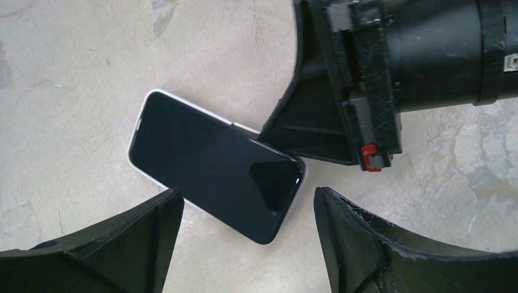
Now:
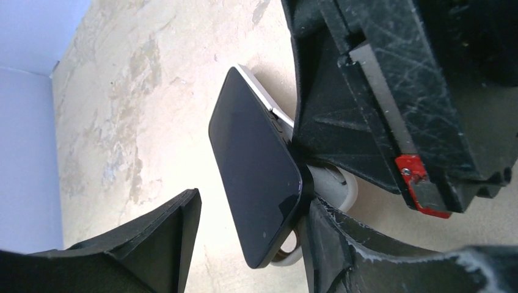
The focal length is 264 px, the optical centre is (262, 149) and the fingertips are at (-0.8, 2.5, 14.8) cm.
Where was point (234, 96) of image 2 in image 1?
[163, 110]
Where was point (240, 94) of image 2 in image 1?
[172, 109]
